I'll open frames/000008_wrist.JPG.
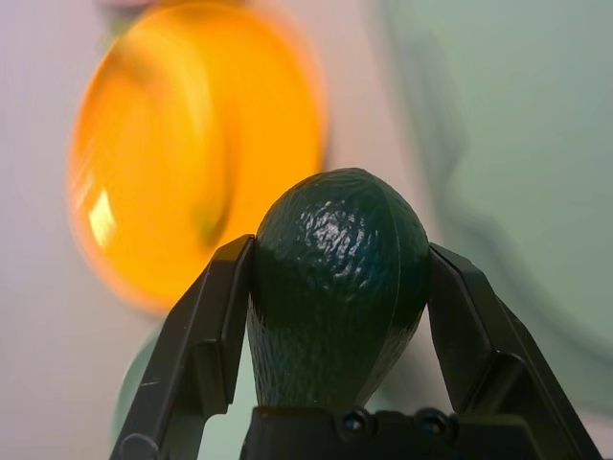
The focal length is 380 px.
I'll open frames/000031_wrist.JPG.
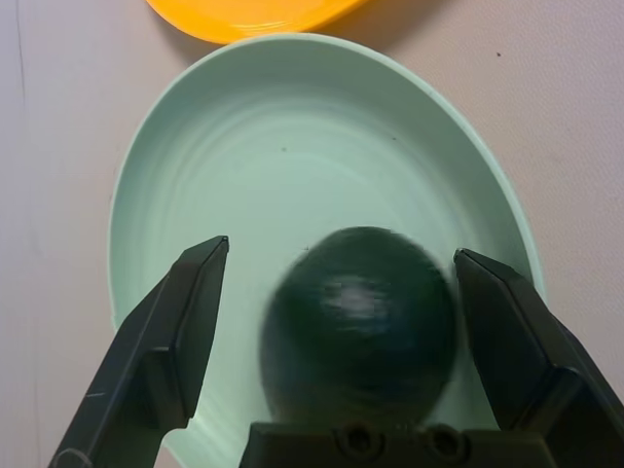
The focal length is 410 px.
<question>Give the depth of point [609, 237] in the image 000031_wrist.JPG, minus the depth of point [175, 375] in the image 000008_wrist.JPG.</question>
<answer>4.2 cm</answer>
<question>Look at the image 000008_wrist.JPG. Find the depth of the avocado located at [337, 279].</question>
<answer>~9.9 cm</answer>
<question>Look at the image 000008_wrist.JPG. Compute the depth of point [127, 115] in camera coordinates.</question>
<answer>~28.1 cm</answer>
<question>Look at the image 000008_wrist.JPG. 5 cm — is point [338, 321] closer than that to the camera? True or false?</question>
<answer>false</answer>
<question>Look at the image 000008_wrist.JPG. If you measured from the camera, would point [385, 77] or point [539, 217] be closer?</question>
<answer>point [539, 217]</answer>
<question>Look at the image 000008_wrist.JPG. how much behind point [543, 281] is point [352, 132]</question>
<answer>~4.7 cm</answer>
